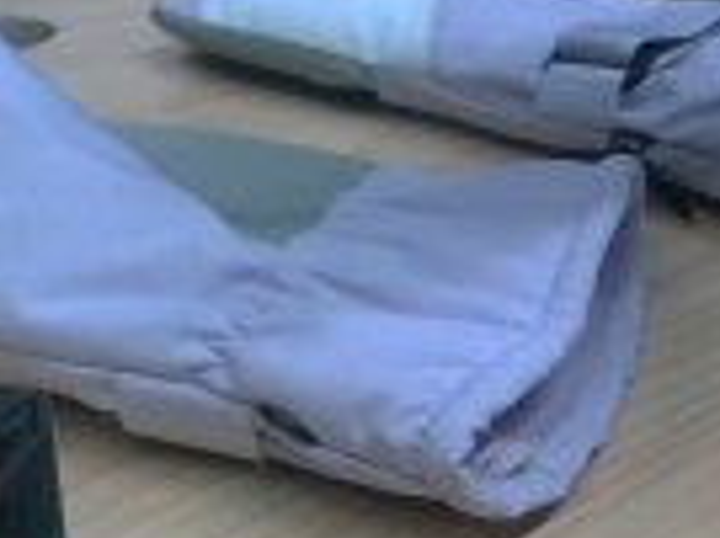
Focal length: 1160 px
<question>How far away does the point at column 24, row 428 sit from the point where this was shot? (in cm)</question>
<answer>8.4 centimeters.</answer>
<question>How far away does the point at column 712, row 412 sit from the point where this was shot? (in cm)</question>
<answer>22.7 centimeters.</answer>
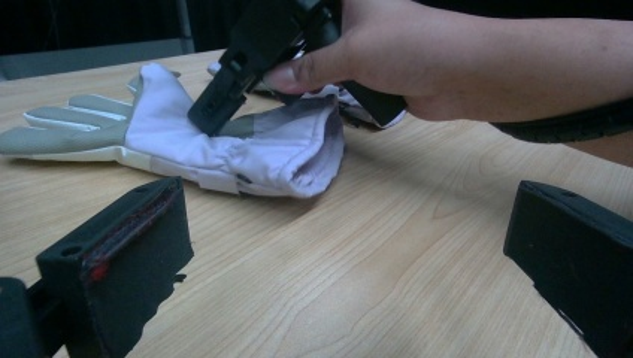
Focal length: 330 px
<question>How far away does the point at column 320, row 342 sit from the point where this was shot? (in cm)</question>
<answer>13.3 centimeters.</answer>
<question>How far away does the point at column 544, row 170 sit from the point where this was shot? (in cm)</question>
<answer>25.6 centimeters.</answer>
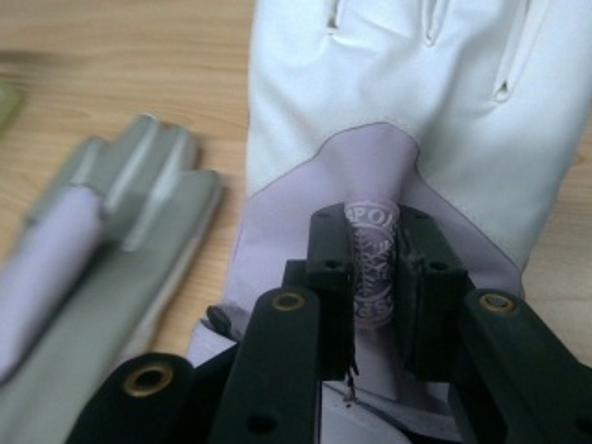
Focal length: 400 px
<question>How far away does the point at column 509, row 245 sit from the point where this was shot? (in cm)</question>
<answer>9.9 centimeters.</answer>
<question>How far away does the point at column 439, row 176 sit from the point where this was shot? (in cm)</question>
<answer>9.8 centimeters.</answer>
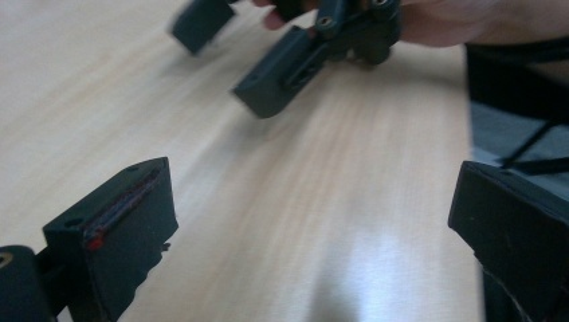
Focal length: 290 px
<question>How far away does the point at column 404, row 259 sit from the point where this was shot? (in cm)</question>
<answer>14.1 centimeters.</answer>
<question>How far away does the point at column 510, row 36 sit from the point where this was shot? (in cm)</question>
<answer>19.6 centimeters.</answer>
